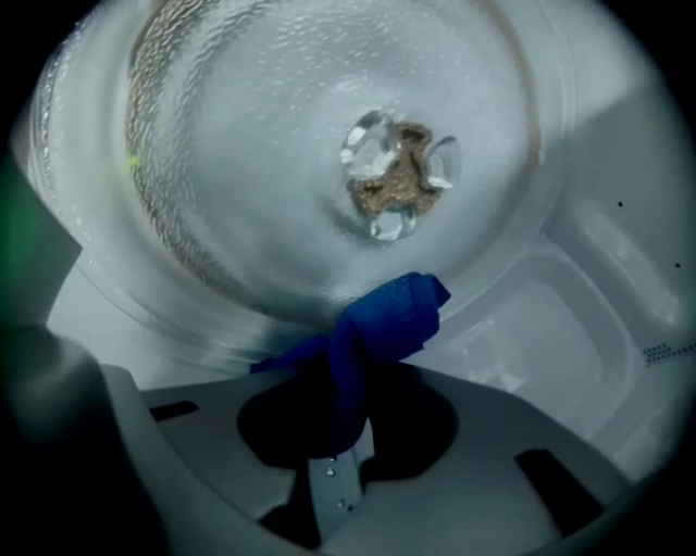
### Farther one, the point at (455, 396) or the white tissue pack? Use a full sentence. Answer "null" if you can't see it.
null

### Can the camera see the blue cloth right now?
Yes

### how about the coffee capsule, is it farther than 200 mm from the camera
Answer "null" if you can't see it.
null

